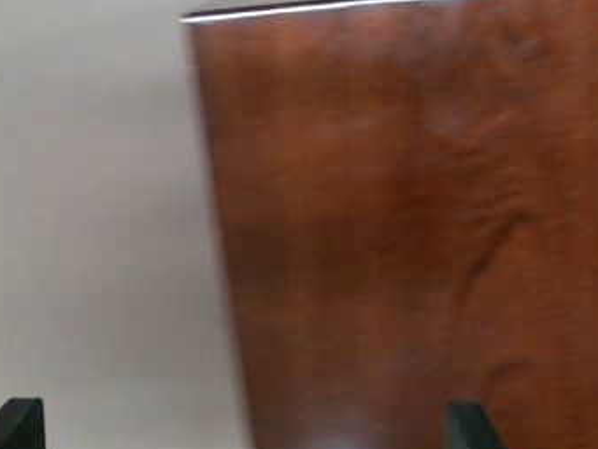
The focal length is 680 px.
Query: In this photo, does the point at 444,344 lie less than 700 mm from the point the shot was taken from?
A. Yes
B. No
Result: A
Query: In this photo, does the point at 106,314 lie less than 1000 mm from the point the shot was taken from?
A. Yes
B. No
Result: A
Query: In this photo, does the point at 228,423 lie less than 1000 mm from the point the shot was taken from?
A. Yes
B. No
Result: A
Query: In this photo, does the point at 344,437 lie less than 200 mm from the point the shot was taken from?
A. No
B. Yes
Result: A
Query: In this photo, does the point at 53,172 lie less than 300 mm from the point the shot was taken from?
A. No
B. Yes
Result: A
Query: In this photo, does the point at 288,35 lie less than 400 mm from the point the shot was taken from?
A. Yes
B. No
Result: A
